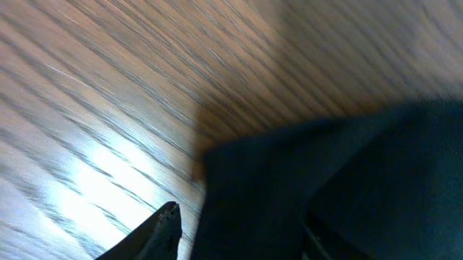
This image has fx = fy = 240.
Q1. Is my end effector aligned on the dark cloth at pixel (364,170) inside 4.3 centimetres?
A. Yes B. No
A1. B

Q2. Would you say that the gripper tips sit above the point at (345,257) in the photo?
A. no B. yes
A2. B

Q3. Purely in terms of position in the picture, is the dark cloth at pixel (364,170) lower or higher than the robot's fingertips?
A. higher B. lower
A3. A

